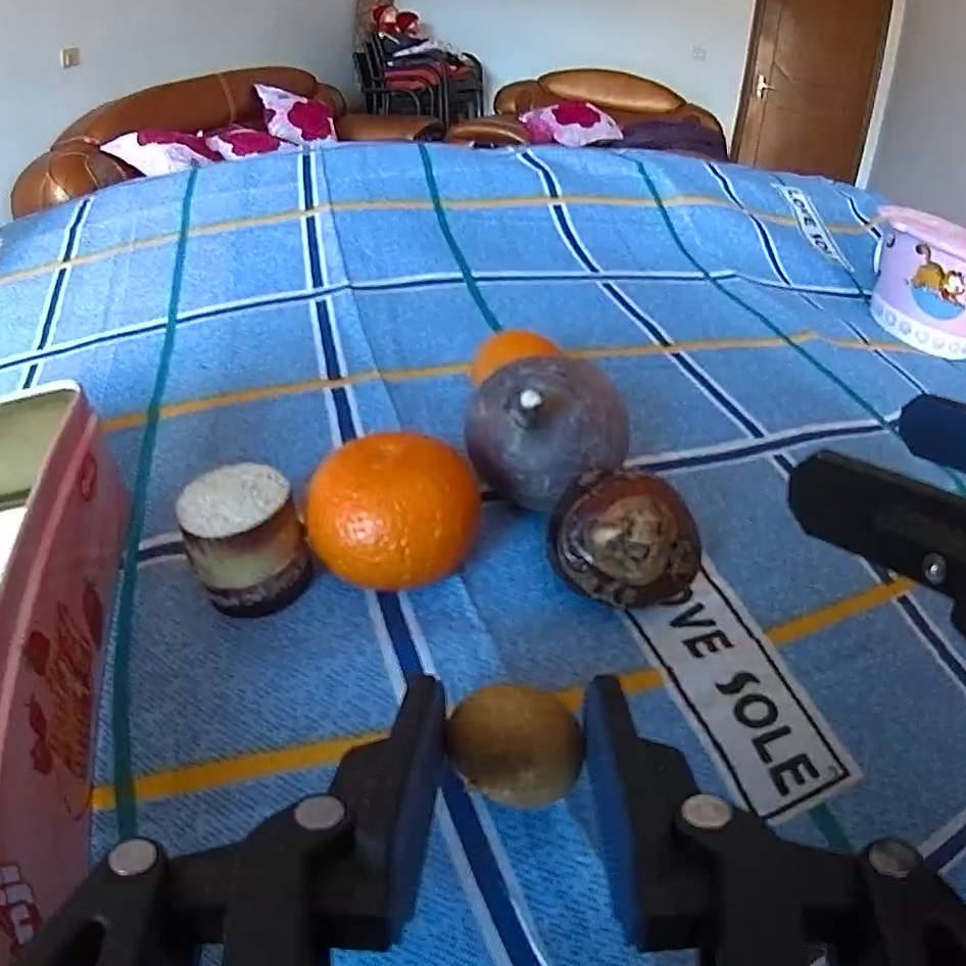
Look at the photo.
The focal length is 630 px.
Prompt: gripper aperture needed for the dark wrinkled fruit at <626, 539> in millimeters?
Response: 40 mm

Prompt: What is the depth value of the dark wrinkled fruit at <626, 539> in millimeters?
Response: 153 mm

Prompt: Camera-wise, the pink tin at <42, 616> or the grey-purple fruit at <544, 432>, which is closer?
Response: the pink tin

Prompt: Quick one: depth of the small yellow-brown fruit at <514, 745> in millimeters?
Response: 111 mm

